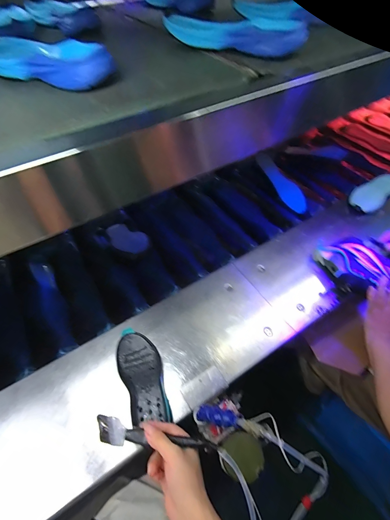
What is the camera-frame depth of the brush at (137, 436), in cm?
36.2
